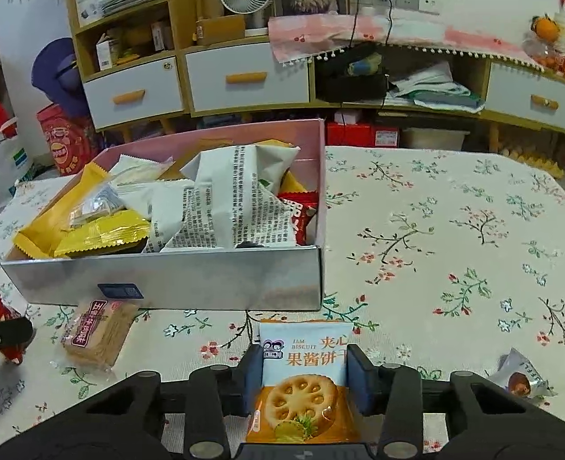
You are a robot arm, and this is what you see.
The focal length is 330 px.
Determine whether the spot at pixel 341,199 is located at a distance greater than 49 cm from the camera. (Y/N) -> N
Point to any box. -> 193,280
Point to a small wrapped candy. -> 521,376
